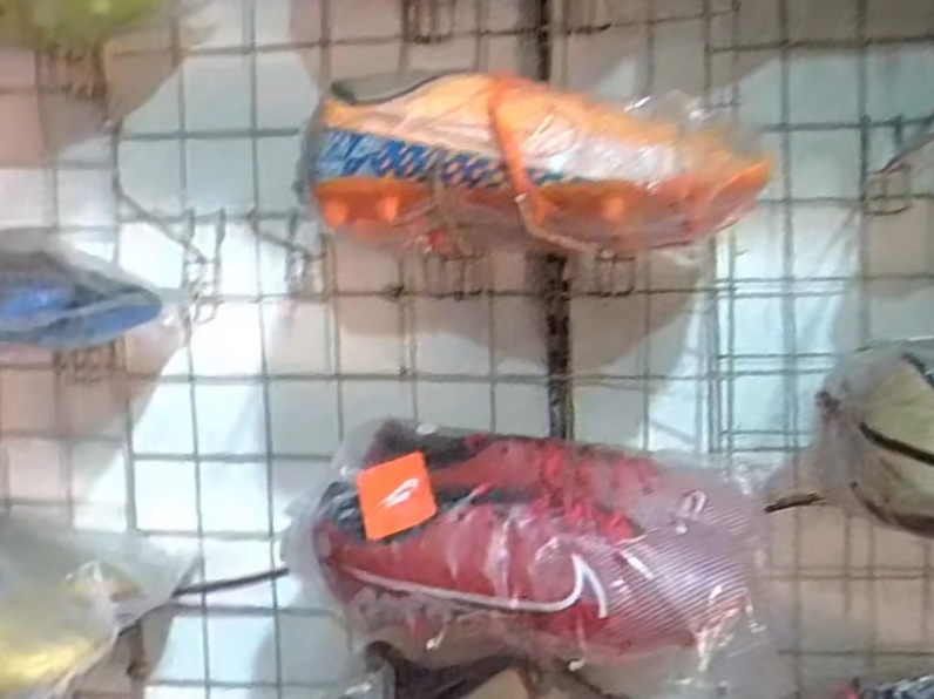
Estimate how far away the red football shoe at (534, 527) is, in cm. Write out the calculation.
Edges: (310, 529), (752, 581)
Physical size across the view ≈ 25.6 cm
Size in pixels = √((752 - 310)² + (581 - 529)²) = 445 px
Focal length ≈ 820 px
Depth = focal length × physical size / size in pixels = 820 × 25.6 / 445 = 47.2 cm
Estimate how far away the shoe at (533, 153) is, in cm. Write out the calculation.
Edges: (298, 161), (770, 161)
Physical size across the view ≈ 25.2 cm
Size in pixels = 770 - 298 = 472 px
Depth = focal length × physical size / size in pixels = 820 × 25.2 / 472 = 43.8 cm
